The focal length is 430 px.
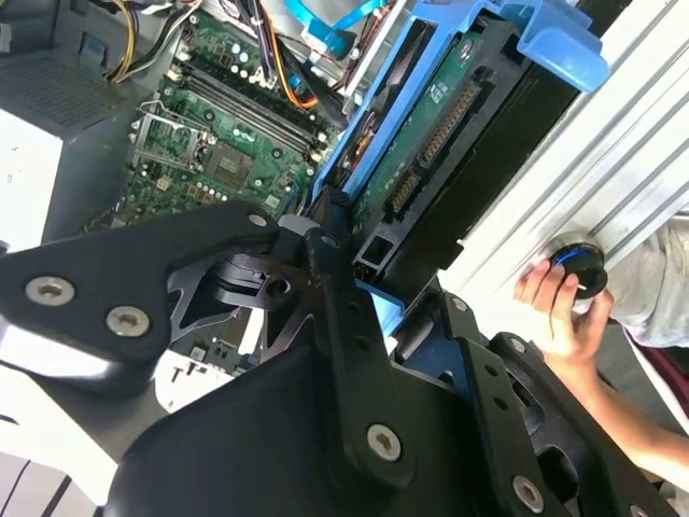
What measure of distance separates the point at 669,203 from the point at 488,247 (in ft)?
0.65

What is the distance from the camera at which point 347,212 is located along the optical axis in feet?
0.46

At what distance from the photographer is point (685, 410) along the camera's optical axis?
32.60 inches

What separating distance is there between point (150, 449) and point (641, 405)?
2349mm

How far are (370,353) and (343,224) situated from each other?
0.06 metres

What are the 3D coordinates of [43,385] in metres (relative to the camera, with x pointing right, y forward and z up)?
(-0.043, 0.061, -0.019)

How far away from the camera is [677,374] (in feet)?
2.83

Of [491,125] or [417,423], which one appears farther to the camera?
[491,125]

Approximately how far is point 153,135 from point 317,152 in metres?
0.17

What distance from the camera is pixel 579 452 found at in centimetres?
9.0

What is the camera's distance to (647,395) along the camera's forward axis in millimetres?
1846

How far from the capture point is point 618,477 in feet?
0.27

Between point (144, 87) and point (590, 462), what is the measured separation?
45.9 centimetres

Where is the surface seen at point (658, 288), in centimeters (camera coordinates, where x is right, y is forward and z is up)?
(55.4, 74.1, -5.6)

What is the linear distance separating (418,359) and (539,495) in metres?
0.05

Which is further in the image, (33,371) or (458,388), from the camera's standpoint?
(458,388)

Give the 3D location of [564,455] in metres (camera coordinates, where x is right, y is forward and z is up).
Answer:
(0.049, 0.093, -0.044)

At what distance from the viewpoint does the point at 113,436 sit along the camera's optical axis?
6.1 cm

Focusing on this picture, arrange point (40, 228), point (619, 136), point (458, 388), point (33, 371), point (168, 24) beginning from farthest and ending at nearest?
1. point (619, 136)
2. point (168, 24)
3. point (40, 228)
4. point (458, 388)
5. point (33, 371)

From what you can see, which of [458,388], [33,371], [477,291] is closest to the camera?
[33,371]

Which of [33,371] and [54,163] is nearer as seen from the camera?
[33,371]

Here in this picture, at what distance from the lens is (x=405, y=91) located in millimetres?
131

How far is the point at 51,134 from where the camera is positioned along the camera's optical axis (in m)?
0.29
